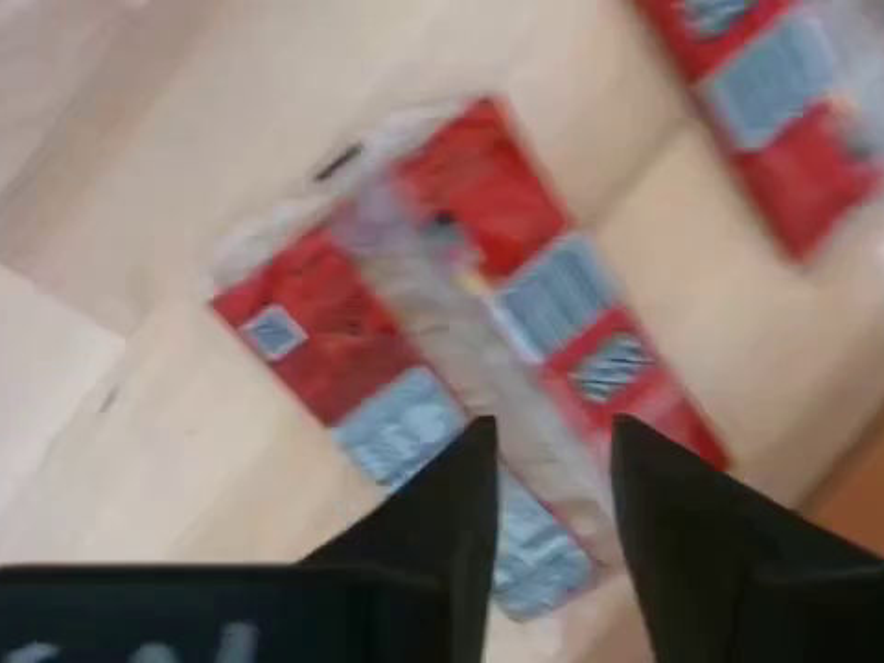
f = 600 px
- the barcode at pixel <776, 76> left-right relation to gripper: right
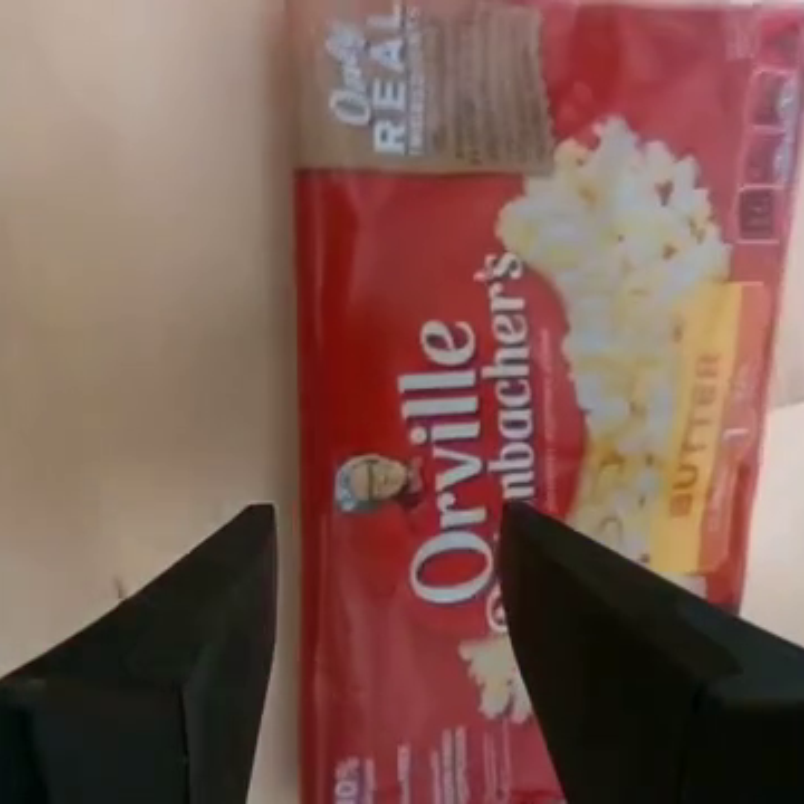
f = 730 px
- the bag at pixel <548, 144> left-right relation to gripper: right
